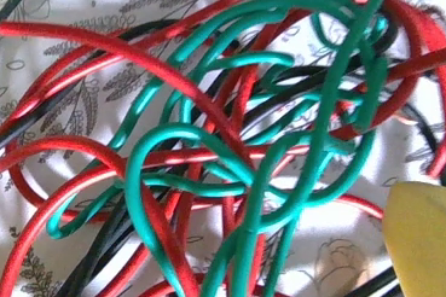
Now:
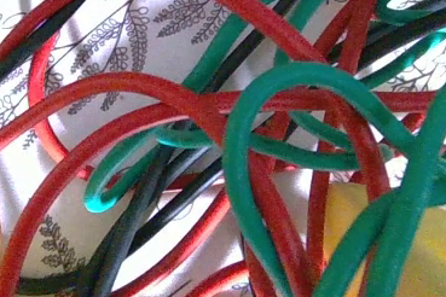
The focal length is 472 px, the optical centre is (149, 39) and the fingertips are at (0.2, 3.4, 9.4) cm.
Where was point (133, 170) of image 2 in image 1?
[90, 208]
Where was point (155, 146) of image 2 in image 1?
[108, 188]
